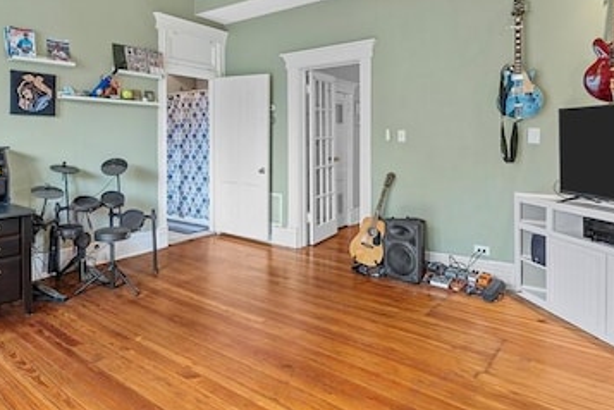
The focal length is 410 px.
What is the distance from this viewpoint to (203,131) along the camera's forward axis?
5634mm

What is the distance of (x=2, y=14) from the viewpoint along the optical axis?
115 inches

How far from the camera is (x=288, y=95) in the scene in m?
4.66

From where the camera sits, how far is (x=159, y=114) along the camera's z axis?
14.2 ft

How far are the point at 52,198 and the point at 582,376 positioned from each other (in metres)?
3.97

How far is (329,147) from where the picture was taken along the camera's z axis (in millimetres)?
5278

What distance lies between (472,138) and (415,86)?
0.71 meters

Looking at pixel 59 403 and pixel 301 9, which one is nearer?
pixel 59 403

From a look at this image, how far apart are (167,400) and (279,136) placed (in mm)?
3273

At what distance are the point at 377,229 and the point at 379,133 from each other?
1001 mm

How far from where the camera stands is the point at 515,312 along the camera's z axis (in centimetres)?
338

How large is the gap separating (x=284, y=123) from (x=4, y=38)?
291cm

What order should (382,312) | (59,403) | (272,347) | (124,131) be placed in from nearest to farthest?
1. (59,403)
2. (272,347)
3. (382,312)
4. (124,131)

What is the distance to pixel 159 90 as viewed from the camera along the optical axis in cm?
429

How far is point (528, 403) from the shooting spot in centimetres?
231

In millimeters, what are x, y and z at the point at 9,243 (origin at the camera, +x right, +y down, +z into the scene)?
(-2154, 274, 2757)

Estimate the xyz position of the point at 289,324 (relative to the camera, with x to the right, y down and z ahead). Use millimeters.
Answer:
(-152, 791, 2992)

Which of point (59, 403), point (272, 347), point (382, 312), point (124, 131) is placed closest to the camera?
point (59, 403)

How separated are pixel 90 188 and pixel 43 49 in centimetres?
137

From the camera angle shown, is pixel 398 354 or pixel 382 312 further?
pixel 382 312

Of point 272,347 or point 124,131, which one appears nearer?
point 272,347

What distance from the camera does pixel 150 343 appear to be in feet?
8.60

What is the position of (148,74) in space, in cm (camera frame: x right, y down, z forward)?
(-173, -142, 410)
